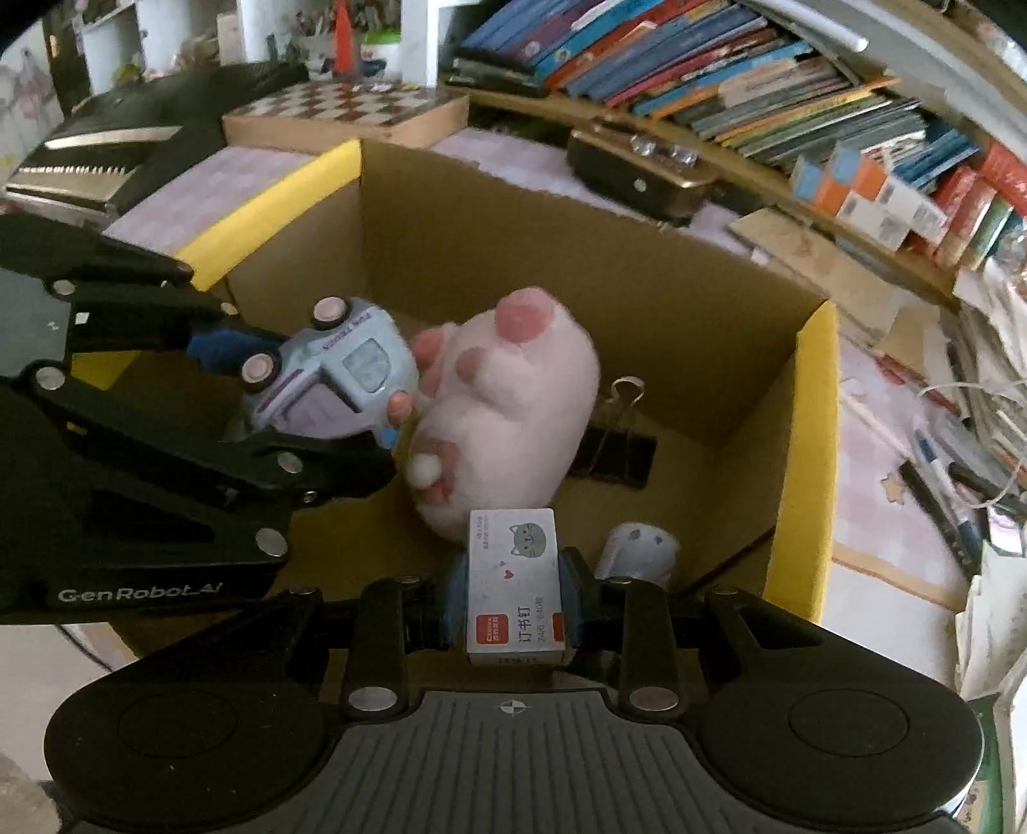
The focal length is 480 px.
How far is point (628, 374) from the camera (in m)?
0.241
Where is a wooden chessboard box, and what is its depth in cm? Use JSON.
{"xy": [312, 117], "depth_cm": 38.7}
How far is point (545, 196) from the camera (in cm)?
18.3
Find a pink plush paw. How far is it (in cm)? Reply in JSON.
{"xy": [526, 311], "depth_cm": 17.2}
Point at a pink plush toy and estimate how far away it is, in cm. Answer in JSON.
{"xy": [508, 392], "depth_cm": 17.5}
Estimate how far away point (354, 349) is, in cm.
13.8
